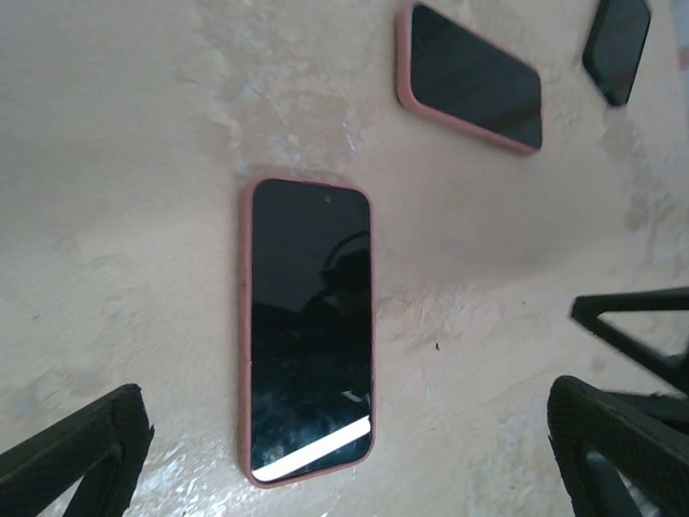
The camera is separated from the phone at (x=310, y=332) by twenty-one centimetres.
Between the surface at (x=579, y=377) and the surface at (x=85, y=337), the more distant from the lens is the surface at (x=579, y=377).
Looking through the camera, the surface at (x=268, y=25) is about twenty-two centimetres away.
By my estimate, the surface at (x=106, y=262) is seventeen centimetres from the camera.
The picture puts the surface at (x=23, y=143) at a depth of sixteen centimetres.
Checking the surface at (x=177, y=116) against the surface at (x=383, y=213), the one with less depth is the surface at (x=177, y=116).
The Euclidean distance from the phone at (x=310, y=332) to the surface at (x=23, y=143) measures fifteen centimetres.
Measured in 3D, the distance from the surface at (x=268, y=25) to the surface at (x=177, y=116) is eight centimetres.
